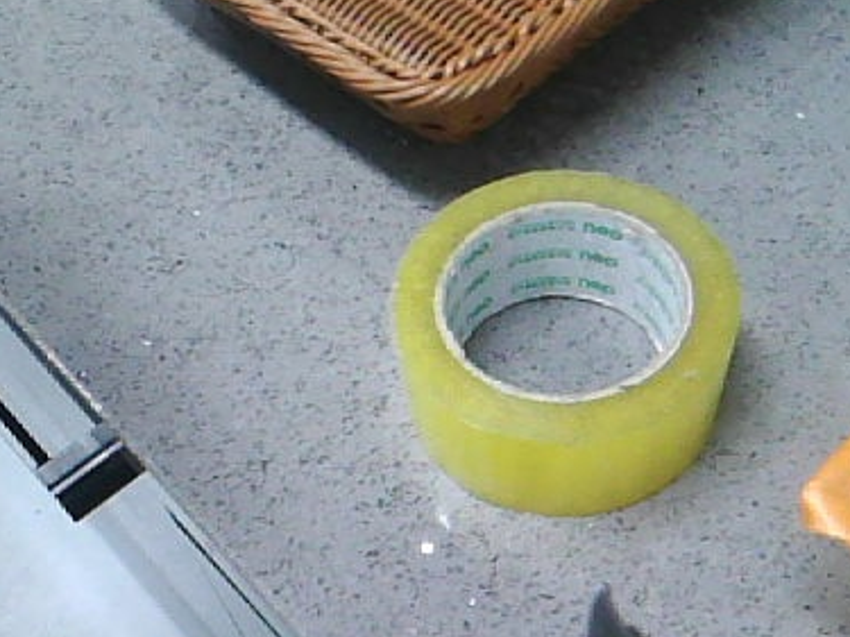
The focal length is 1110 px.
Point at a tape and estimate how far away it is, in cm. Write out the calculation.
Position in the image: (610, 241)
Edges: (566, 173), (566, 513)
Size in the image = 513 - 173 = 340 px
Real size: about 11.7 cm
Depth = focal length * real size / size in the image = 1110 * 11.7 / 340 = 38.2 cm
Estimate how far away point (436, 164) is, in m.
0.461
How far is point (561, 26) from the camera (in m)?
0.400
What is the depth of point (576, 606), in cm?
35.2
